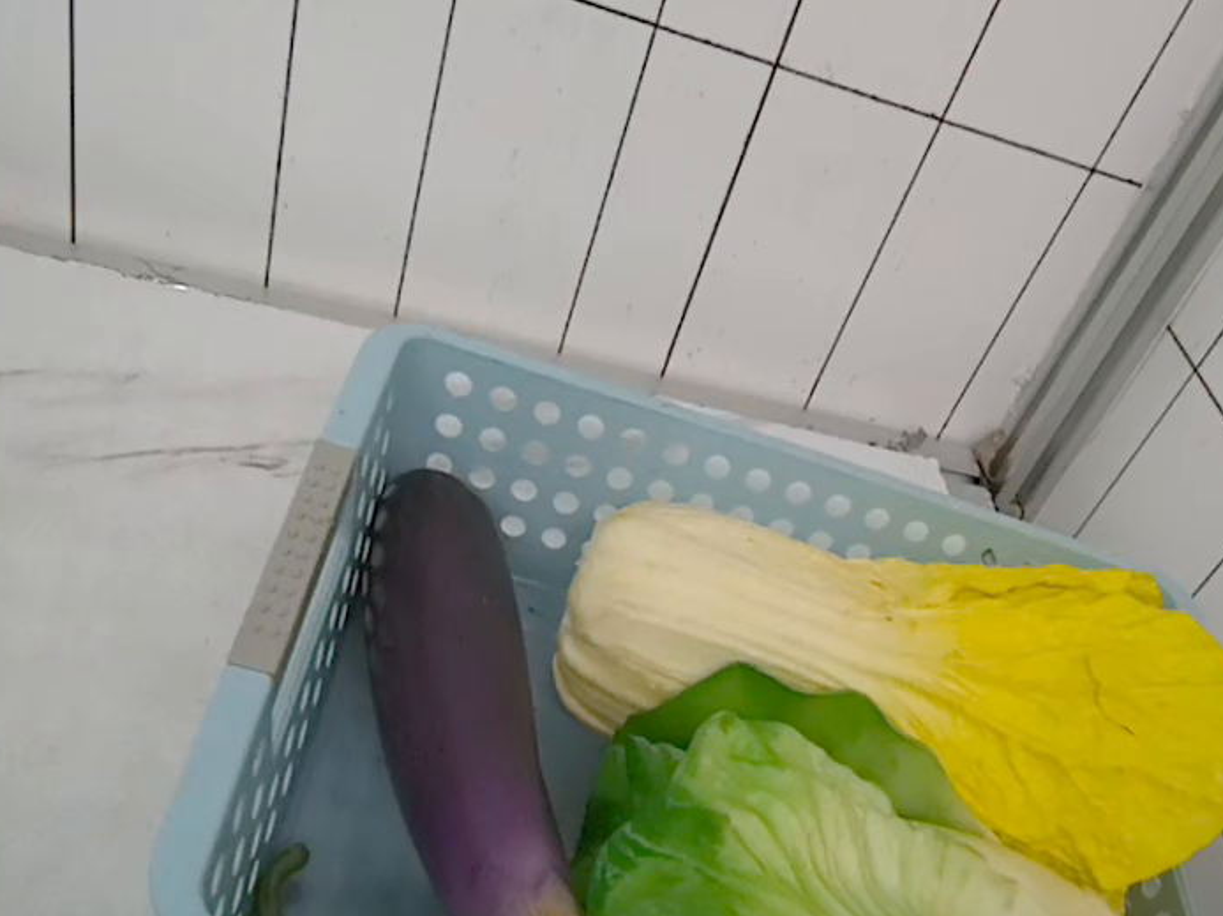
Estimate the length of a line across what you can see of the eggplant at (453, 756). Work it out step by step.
Real size: about 4.0 cm
Opposite edges: (389, 771), (535, 738)
Size in pixels = sqrt((535 - 389)^2 + (771 - 738)^2) = 150 px
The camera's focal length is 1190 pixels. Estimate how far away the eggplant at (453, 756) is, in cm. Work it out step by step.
Depth = focal length * real size / size in pixels = 1190 * 4.0 / 150 = 31.7 cm
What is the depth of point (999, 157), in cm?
51.8
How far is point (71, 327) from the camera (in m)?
0.444
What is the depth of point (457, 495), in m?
0.381
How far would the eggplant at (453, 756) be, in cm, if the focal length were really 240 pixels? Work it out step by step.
Depth = focal length * real size / size in pixels = 240 * 4.0 / 150 = 6.4 cm
